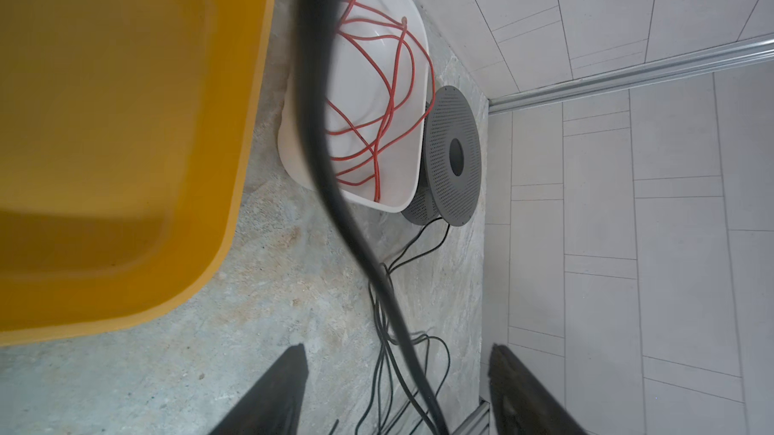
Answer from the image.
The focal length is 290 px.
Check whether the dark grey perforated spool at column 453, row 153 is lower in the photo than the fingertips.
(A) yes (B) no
(B) no
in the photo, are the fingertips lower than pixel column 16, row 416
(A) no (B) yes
(A) no
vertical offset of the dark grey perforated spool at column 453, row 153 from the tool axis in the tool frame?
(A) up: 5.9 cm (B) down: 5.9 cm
(B) down: 5.9 cm
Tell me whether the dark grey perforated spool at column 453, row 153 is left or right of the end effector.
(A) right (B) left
(A) right
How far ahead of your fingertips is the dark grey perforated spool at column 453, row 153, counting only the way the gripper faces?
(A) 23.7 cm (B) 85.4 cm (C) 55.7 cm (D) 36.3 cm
(D) 36.3 cm
